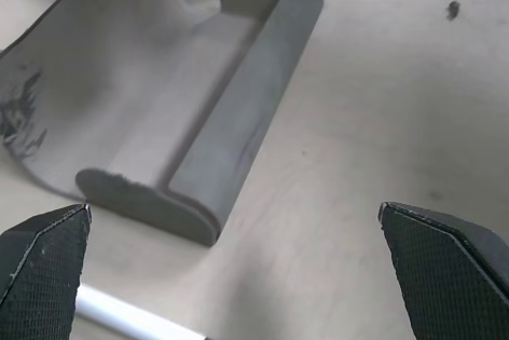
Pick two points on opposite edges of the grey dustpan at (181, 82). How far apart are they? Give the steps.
True span ~ 10.3 cm
Edge pixels: (39, 18), (269, 122)
Span in pixels = sqrt((269 - 39)**2 + (122 - 18)**2) = 252 px
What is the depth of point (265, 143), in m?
0.186
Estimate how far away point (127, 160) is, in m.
0.187
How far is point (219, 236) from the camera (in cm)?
15.2
